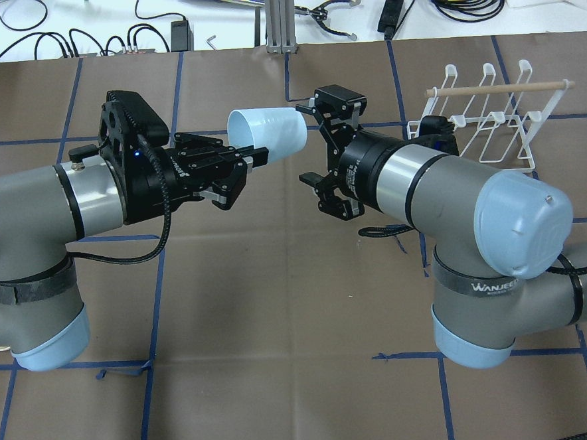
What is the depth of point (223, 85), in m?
1.042
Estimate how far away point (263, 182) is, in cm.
93.4
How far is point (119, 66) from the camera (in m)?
1.088
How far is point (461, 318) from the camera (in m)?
0.415
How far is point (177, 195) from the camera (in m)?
0.479
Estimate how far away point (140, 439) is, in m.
0.746
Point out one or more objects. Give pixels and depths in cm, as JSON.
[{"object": "black power strip", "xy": [390, 13], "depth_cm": 120.1}, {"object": "black power adapter", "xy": [181, 36], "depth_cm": 120.2}, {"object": "aluminium frame post", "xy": [279, 29], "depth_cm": 100.6}]
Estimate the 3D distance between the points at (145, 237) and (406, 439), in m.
0.583
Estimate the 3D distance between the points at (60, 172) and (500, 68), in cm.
95.3
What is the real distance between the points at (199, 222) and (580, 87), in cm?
85.0
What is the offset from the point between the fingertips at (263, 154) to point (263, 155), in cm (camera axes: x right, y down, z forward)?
0.1, 0.3, -1.5
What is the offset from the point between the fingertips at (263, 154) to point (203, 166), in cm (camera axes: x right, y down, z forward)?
-6.3, 2.5, -6.7
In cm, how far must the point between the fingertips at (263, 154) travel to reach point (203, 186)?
10.9
